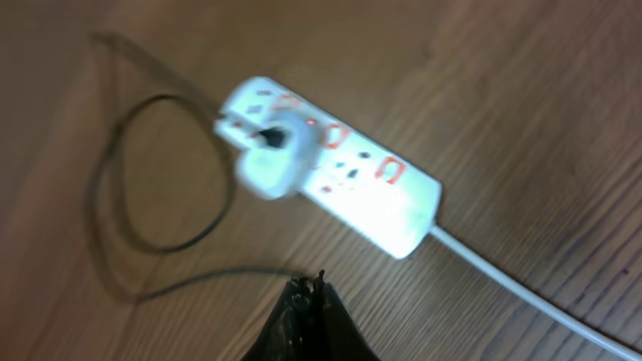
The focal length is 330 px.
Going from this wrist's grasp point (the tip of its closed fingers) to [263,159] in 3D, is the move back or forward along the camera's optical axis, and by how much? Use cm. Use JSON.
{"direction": "forward", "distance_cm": 15.7}

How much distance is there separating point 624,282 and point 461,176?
0.124 meters

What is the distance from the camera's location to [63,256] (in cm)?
40.4

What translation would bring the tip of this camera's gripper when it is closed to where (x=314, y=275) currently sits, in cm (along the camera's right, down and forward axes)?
(-0.3, 5.1, 19.7)

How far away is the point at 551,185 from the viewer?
23.5 cm

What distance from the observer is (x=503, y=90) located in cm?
24.9

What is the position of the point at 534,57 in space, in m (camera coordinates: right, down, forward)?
(0.163, -0.092, 0.243)

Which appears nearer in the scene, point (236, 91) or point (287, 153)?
point (287, 153)

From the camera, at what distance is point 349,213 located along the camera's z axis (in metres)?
0.261

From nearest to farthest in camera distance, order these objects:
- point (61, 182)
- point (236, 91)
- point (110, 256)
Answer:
1. point (236, 91)
2. point (110, 256)
3. point (61, 182)

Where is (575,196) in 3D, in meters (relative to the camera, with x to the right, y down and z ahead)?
(0.184, 0.012, 0.230)

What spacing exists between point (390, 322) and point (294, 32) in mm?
275

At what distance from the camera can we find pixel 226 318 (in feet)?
1.051

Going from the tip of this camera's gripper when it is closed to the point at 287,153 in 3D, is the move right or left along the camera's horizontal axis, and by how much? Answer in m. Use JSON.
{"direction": "left", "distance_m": 0.023}

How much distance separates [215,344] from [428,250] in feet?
0.750

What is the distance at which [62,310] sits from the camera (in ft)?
1.310

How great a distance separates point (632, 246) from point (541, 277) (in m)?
0.059

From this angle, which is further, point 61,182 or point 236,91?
point 61,182

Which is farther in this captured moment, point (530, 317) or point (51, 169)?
point (51, 169)

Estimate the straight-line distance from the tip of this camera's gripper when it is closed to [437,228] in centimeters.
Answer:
18.4

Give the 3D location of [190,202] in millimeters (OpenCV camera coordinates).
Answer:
(-135, 24, 342)

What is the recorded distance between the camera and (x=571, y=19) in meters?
0.237

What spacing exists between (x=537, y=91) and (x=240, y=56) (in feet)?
0.870

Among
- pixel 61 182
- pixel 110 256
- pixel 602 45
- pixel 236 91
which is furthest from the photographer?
pixel 61 182

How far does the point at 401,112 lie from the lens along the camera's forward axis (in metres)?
0.273

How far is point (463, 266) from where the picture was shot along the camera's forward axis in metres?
0.252

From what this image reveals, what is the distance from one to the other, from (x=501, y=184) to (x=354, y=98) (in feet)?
0.449
